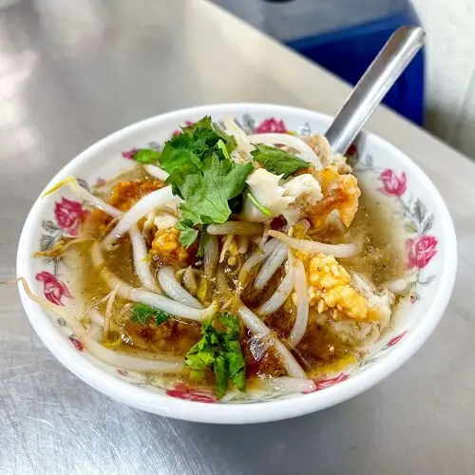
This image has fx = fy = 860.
Operator: Depth reading at the cilantro sprig @ (203, 176)? Answer in millimeters.
Robot: 311 mm
Operator: depth of the stainless steel spoon @ (374, 85)
Answer in millimeters.
Robot: 369 mm
Operator: What's the straight distance from the stainless steel spoon @ (374, 85) over to the cilantro sprig @ (203, 176)? Answer in millimeters.
Robot: 101 mm
